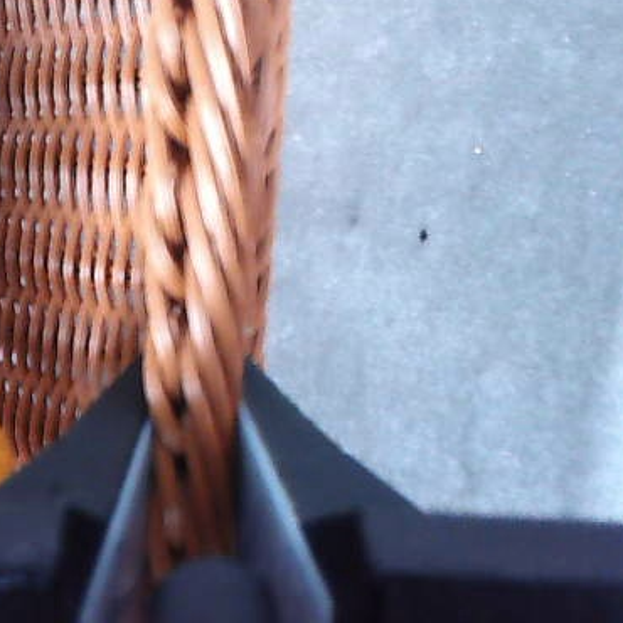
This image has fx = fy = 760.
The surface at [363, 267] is zero centimetres above the floor.
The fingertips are thirteen centimetres off the floor.
